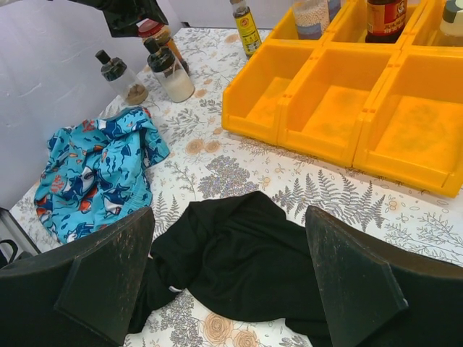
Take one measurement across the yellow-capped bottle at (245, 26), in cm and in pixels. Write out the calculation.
True span ~ 3.6 cm
Edge pixels: (238, 29), (254, 23)
Span in pixels = sqrt((254 - 238)**2 + (29 - 23)**2) = 17 px
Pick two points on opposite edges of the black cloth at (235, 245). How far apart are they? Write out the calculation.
True span ~ 16.0 cm
Edge pixels: (231, 318), (239, 196)
Span in pixels = sqrt((239 - 231)**2 + (318 - 196)**2) = 122 px
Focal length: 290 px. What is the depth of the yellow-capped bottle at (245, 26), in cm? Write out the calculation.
Depth = focal length * true span / span in pixels = 290 * 3.6 / 17 = 61.4 cm
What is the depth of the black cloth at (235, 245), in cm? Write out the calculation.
Depth = focal length * true span / span in pixels = 290 * 16.0 / 122 = 38.0 cm
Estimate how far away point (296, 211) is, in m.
0.412
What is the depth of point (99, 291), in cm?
8.9
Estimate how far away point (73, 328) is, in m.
0.075
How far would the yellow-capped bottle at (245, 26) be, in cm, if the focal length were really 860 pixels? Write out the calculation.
Depth = focal length * true span / span in pixels = 860 * 3.6 / 17 = 182.1 cm
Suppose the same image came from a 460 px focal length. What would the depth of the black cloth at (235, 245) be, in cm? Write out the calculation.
Depth = focal length * true span / span in pixels = 460 * 16.0 / 122 = 60.3 cm
